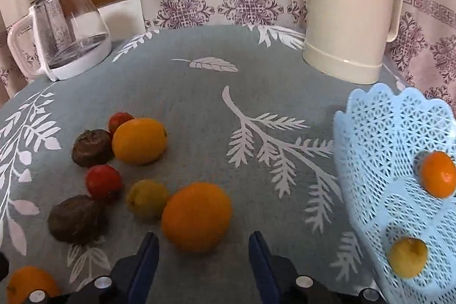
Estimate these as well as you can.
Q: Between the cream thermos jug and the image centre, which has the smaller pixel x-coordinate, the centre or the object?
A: the centre
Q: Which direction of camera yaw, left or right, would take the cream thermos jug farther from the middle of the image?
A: left
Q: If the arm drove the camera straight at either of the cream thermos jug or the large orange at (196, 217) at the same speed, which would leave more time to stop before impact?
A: the cream thermos jug
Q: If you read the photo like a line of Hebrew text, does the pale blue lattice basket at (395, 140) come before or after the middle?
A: before
